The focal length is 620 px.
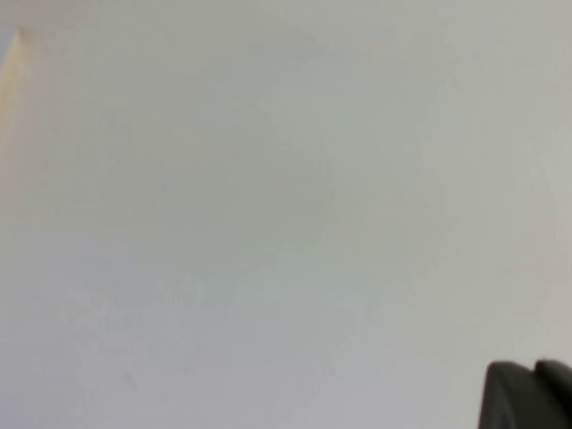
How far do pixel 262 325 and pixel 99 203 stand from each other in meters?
0.114

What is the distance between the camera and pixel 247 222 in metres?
0.356

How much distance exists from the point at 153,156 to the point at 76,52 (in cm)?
8.8

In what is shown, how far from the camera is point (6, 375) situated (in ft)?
0.986

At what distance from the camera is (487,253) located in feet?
1.212

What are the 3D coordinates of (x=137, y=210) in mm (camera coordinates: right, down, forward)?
(-84, -2, 349)

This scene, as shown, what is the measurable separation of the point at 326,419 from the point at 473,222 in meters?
0.150

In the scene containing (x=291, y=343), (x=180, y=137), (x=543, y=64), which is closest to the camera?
(x=291, y=343)

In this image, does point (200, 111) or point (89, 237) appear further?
point (200, 111)

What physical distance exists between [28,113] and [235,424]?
214 mm

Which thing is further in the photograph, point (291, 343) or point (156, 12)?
point (156, 12)

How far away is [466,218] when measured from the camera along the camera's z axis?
0.378m

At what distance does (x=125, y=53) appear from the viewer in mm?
395

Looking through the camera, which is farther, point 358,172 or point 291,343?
point 358,172

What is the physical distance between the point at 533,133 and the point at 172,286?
25.4 cm

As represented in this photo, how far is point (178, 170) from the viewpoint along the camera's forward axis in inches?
14.35

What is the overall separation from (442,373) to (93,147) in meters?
0.233

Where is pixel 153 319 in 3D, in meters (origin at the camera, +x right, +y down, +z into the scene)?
(-0.069, 0.055, 0.323)

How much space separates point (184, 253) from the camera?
342mm

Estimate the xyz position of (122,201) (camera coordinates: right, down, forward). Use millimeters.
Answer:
(-92, -7, 351)

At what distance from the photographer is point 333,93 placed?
0.405 metres

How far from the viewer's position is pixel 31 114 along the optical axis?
0.366 meters

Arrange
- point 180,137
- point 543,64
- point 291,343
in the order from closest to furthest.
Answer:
1. point 291,343
2. point 180,137
3. point 543,64
